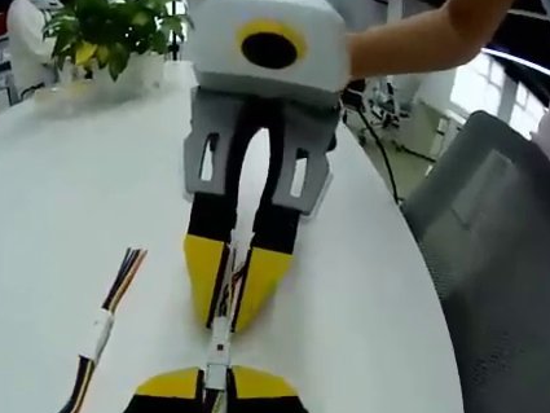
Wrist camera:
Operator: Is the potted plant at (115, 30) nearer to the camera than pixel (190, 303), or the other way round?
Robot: pixel (190, 303)
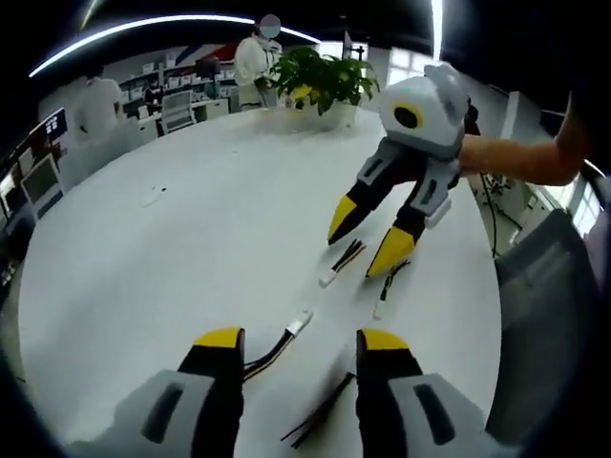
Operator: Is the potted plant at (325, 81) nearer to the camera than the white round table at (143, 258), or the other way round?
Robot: white round table
